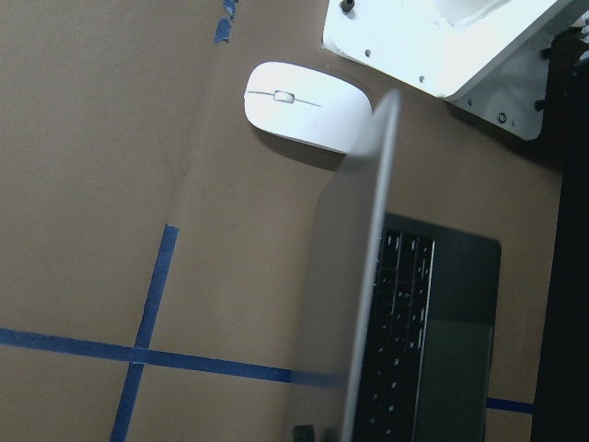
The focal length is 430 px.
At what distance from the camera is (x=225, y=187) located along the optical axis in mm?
322

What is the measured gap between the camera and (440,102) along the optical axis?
1.332 feet

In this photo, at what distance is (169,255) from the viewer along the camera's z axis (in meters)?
0.304

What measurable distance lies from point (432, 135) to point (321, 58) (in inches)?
4.98

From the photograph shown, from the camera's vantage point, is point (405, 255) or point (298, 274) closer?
point (298, 274)

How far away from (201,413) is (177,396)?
2.2cm

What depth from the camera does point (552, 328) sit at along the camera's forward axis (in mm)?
427

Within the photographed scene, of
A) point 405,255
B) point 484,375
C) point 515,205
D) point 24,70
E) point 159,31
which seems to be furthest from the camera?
point 515,205

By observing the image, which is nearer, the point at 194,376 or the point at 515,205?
the point at 194,376

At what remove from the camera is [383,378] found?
351mm

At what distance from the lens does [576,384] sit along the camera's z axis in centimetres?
40.1

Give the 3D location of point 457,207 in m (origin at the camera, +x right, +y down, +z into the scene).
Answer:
(0.155, -0.015, 0.407)

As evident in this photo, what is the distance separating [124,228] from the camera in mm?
294

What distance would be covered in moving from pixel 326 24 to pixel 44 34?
0.211 metres

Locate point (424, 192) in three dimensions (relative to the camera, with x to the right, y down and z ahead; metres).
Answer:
(0.119, -0.028, 0.393)

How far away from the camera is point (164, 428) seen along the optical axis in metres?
0.295

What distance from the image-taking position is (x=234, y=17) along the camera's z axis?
33.3cm

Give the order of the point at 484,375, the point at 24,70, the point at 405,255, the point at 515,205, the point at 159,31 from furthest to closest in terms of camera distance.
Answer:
the point at 515,205 → the point at 484,375 → the point at 405,255 → the point at 159,31 → the point at 24,70

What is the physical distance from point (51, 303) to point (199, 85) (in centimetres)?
18.2

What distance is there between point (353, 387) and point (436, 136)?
0.304 metres

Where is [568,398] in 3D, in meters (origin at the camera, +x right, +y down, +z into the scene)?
(0.259, 0.165, 0.403)

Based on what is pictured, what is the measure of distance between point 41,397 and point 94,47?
0.765 feet

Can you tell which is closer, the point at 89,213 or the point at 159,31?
the point at 89,213
